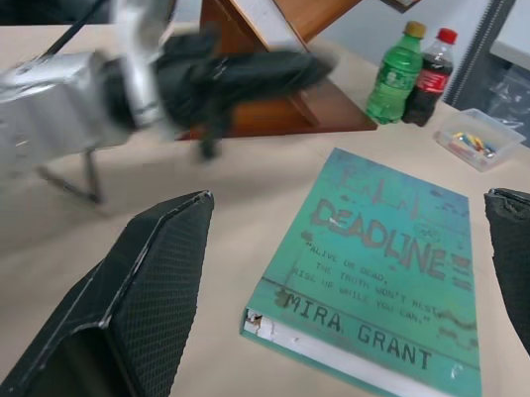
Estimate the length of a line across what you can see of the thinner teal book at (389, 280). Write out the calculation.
Real size ≈ 16.8 cm
Endpoints: (284, 238), (475, 316)
Apparent size = √((475 − 284)² + (316 − 238)²) = 206 px
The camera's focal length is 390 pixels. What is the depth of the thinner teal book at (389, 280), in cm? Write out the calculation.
Distance = focal length × real size ÷ apparent size = 390 × 16.8 ÷ 206 = 31.8 cm
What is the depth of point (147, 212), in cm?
8.3
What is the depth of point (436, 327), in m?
0.294
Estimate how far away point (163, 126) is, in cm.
25.3
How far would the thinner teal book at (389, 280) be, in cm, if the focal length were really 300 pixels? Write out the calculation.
Distance = focal length × real size ÷ apparent size = 300 × 16.8 ÷ 206 = 24.5 cm
